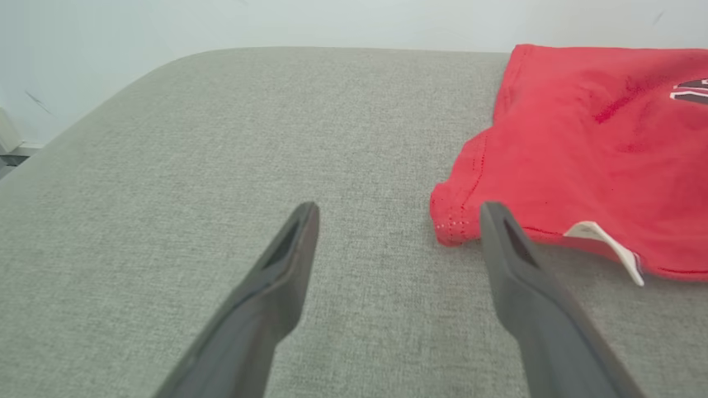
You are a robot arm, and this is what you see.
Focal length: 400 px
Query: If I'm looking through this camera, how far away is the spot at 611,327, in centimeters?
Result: Somewhere near 15.3 centimeters.
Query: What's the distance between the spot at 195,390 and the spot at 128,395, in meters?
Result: roughly 0.130 meters
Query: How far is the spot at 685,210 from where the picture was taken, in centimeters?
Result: Its depth is about 18.3 centimeters.
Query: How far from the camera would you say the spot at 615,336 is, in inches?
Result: Depth: 5.9 inches.
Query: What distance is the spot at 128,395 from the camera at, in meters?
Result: About 0.165 meters from the camera.
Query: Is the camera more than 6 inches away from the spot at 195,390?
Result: No.
